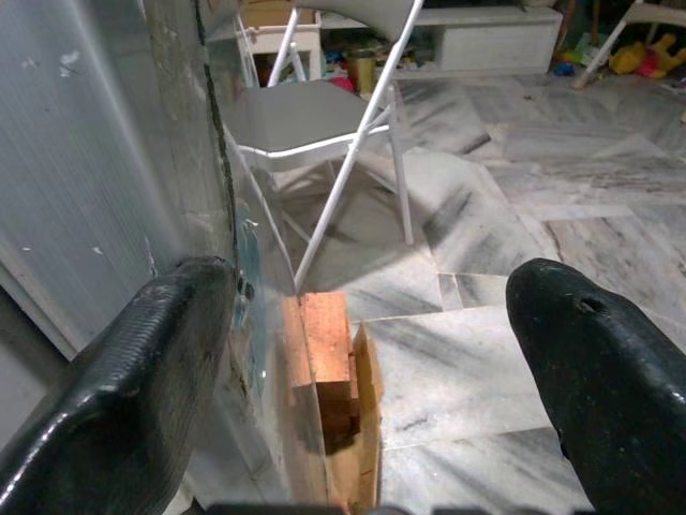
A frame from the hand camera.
How far away from the viewer does the spot at pixel x=358, y=133 sit (centimetres)? Leave out the unit.
Answer:
92.0
Given the spot at pixel x=84, y=153 and the spot at pixel x=354, y=466, return the one farther from the camera.
Answer:
spot at pixel x=354, y=466
Does the spot at pixel x=65, y=244 appear closer to the camera than the spot at pixel x=25, y=23 in this picture? Answer yes or no.
Answer:
No
Find the depth of the spot at pixel x=670, y=357. (Unit: centimetres) Leave out the unit.
Answer:
6.0
please estimate depth for the spot at pixel x=426, y=247
(Unit: centimetres) Leave out the unit.
Answer:
126.9
Between the spot at pixel x=358, y=133 and the spot at pixel x=426, y=247, what's the distance (centimetres)? Leave out the unit.
Answer:
46.7
Could you work out the distance between the spot at pixel x=65, y=244 and the spot at pixel x=354, y=466 (centimetres)? Leave out the unit.
Answer:
81.0
